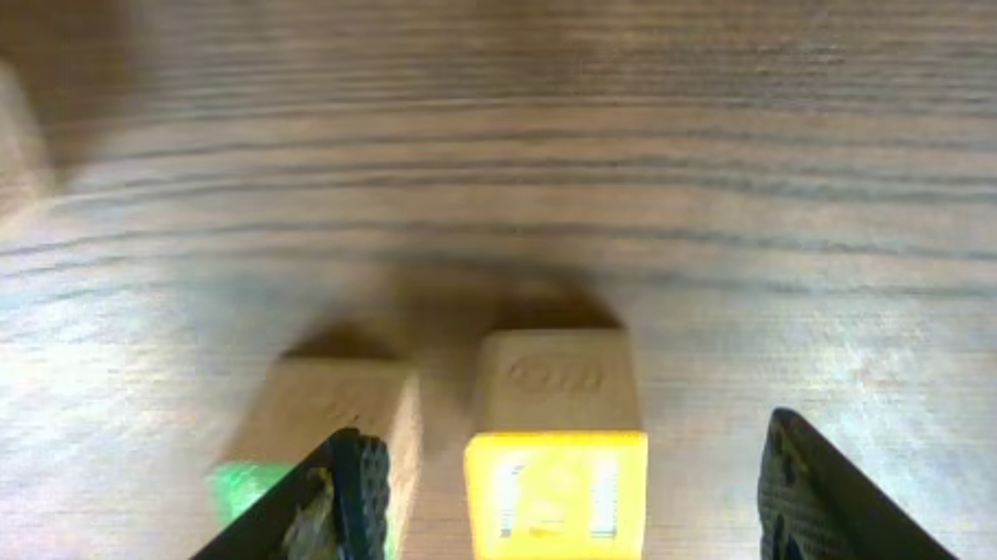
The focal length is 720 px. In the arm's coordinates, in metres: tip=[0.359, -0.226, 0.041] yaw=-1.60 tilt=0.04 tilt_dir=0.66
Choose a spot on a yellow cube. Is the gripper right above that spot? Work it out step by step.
Yellow cube: pixel (558, 446)
Where the gripper would land: (550, 270)
Gap right in the image ≈ 0.002 m
Gap up in the image ≈ -0.017 m
Image right, in the arm's axes = (cos(yaw), sin(yaw)) = (cos(-1.60), sin(-1.60)) = (-0.029, -1.000)
Image up, in the arm's axes = (-sin(yaw), cos(yaw)) = (1.000, -0.029)
Move = gap right × image right + gap up × image up = 0.002 × (-0.029, -1.000) + (-0.017) × (1.000, -0.029) = (-0.017, -0.002) m
Goal = tip + move = (0.359, -0.226) + (-0.017, -0.002) = (0.342, -0.228) m
Distance to move = √((-0.017)² + (-0.002)²) = 0.017 m
Lined up (within 0.02 m)? 0.017 < 0.02, so yes
